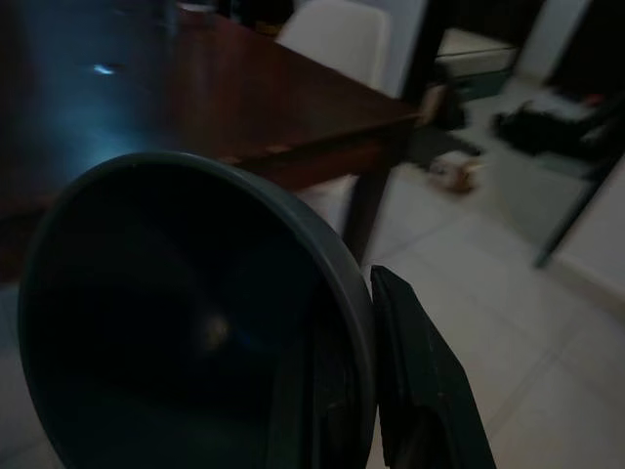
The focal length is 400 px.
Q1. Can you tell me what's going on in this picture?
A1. It's a dim, tilted view of a tiled room with a table, a white chair and some blurry items on the floor, with a large dark round-rimmed object and a dark gripper finger up close.

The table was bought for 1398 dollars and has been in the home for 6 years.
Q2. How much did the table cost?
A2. 1398 dollars

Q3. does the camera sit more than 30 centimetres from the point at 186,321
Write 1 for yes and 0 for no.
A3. 0

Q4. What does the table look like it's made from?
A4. It seems to be made of dark reddish-brown wood.

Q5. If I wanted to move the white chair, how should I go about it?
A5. Hold its backrest and lift gently

